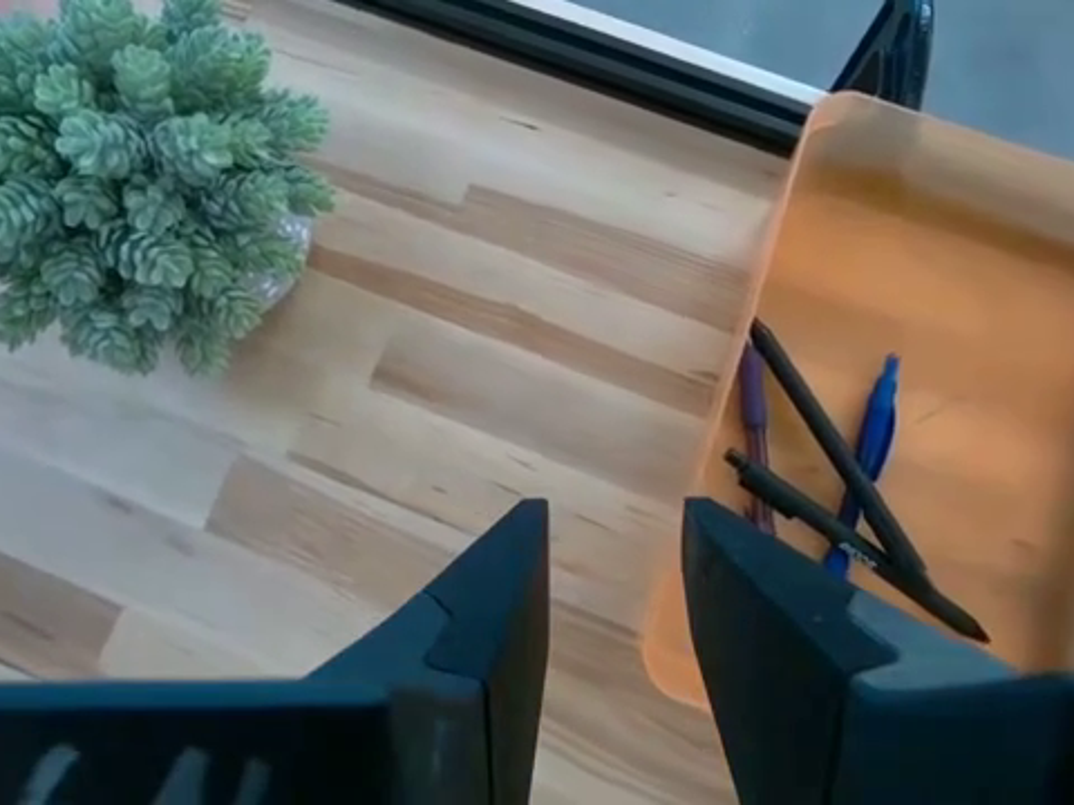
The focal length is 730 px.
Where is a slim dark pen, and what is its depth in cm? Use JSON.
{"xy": [882, 522], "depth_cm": 31.5}
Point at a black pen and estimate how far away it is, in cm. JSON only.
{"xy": [793, 504], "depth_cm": 31.3}
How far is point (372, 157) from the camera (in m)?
0.370
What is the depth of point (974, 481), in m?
0.340
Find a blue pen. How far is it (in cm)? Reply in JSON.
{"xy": [878, 425], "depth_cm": 33.5}
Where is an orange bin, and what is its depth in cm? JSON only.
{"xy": [1046, 278], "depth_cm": 35.5}
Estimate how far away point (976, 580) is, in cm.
33.2
